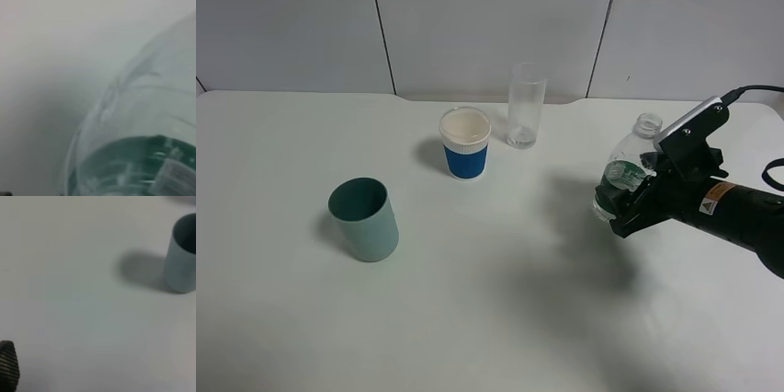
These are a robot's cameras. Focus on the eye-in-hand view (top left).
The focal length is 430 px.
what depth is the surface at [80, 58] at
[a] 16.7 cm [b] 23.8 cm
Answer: b
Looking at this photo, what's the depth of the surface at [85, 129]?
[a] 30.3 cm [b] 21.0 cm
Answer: b
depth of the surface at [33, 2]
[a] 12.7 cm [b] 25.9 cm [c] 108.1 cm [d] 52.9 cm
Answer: b
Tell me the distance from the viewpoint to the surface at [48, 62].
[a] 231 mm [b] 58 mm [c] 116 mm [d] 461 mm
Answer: a
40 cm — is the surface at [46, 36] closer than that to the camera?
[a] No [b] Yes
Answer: b
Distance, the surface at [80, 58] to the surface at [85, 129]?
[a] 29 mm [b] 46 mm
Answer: b
